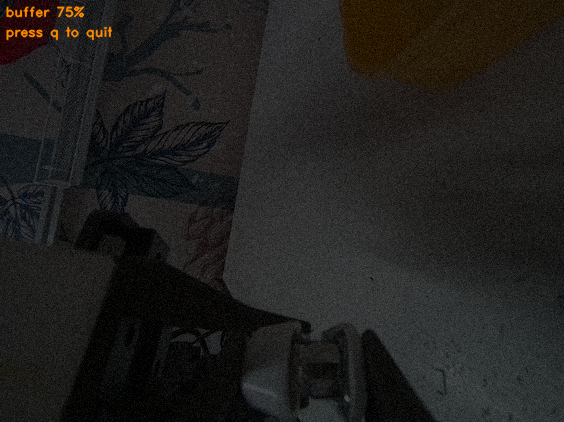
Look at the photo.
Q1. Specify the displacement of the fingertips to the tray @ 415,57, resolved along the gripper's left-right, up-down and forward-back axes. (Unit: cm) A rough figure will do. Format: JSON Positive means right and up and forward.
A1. {"right_cm": 6, "up_cm": 9, "forward_cm": 9}

